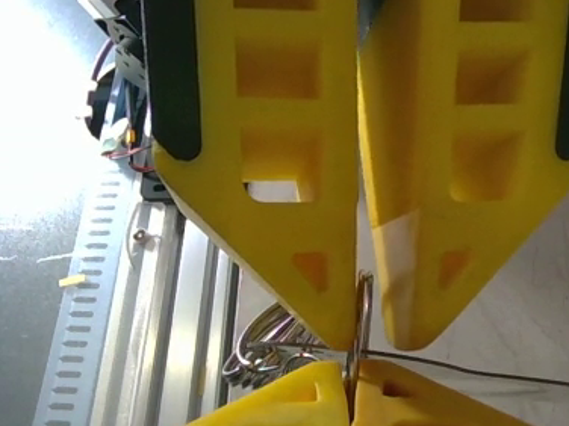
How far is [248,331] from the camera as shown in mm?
427

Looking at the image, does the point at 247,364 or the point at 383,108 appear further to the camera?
the point at 247,364

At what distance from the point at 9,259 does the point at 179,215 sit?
0.139m

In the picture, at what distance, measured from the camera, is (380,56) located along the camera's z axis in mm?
100

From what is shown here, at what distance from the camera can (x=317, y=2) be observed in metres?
0.073

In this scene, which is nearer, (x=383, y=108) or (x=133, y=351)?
(x=383, y=108)

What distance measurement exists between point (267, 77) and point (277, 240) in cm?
2.2

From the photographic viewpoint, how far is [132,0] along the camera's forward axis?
0.382 metres

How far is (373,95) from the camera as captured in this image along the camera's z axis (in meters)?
0.106

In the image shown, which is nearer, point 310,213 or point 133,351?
point 310,213

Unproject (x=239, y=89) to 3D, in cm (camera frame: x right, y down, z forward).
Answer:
(-0.6, -1.7, 7.9)

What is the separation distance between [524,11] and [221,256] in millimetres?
408

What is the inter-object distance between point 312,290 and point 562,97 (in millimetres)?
43

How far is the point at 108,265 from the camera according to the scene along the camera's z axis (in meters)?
0.484

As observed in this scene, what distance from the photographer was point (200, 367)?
44.2 cm

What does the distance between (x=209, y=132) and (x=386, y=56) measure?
3.7cm

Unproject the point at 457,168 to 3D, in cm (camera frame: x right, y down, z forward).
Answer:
(2.5, -0.6, 8.4)

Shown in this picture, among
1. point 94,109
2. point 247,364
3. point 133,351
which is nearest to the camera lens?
point 247,364

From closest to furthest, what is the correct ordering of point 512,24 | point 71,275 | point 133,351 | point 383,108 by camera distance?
point 512,24 → point 383,108 → point 133,351 → point 71,275

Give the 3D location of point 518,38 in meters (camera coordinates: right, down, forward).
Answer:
(0.031, -0.023, 0.075)

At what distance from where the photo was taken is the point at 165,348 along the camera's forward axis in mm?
454

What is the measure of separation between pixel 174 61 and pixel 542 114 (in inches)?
1.93

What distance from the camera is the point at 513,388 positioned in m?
0.400
